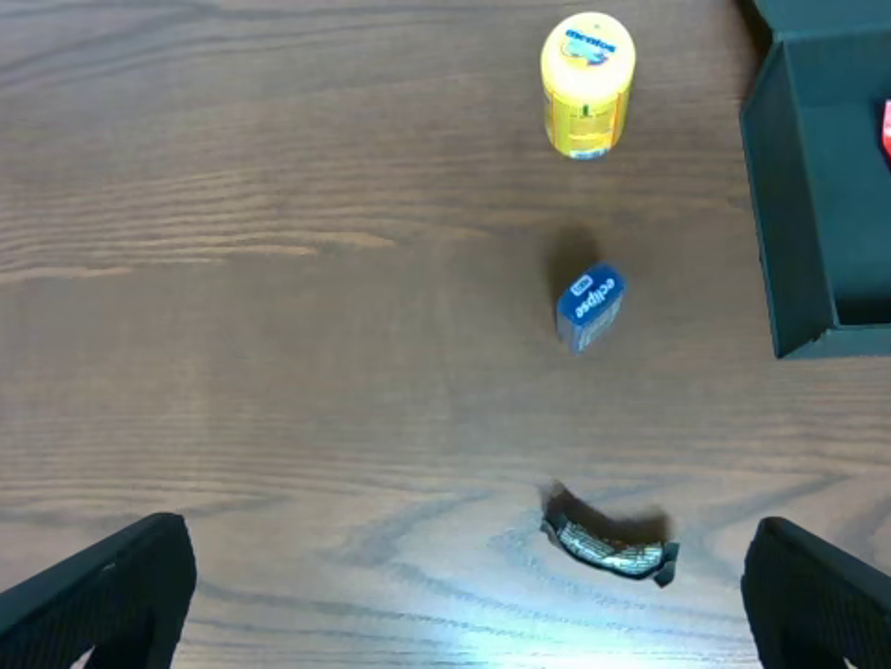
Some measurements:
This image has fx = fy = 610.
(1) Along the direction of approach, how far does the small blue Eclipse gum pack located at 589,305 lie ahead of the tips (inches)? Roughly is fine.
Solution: 9in
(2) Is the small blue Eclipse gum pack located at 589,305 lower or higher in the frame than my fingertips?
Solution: higher
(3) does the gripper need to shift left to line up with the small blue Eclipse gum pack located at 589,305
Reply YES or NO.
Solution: NO
